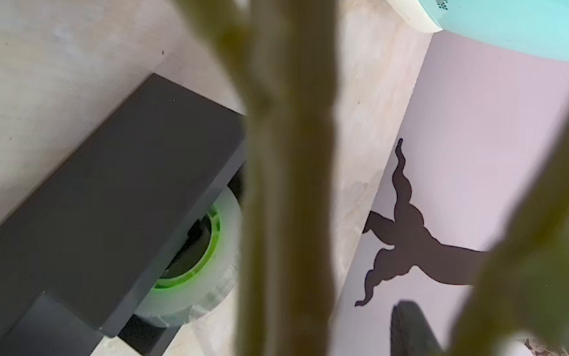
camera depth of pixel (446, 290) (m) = 0.670
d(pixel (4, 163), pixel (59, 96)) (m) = 0.026
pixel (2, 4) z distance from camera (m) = 0.131
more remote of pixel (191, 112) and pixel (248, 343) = pixel (191, 112)
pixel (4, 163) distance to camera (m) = 0.157
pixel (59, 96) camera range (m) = 0.161
